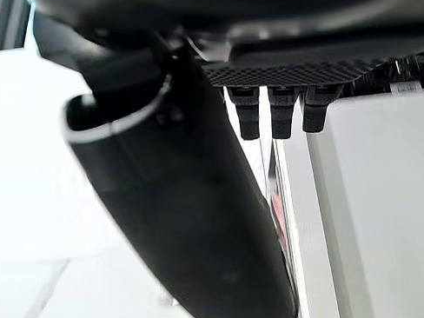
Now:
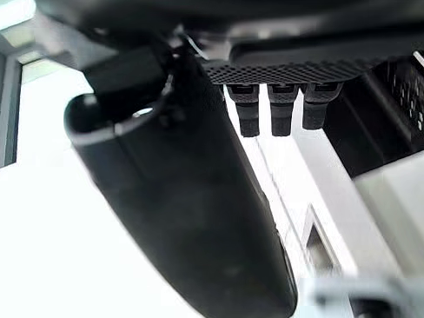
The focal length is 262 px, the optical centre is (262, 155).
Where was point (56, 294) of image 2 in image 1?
[53, 174]
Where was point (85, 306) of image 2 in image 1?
[76, 188]
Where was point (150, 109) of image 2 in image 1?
on the gripper
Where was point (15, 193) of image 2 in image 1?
[30, 84]
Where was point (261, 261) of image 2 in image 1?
on the gripper
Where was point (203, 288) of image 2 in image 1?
on the gripper
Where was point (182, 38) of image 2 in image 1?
on the gripper
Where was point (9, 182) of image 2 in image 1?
[27, 73]
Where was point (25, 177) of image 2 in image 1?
[42, 73]
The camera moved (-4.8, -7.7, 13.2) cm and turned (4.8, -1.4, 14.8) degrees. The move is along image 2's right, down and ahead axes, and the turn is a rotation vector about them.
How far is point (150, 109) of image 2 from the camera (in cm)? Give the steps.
Same point in image 1: it moves with the camera, so can't triangulate
Estimated depth: about 4.8 cm
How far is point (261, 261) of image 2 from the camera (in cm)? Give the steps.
Same point in image 1: it moves with the camera, so can't triangulate
Estimated depth: about 7.0 cm
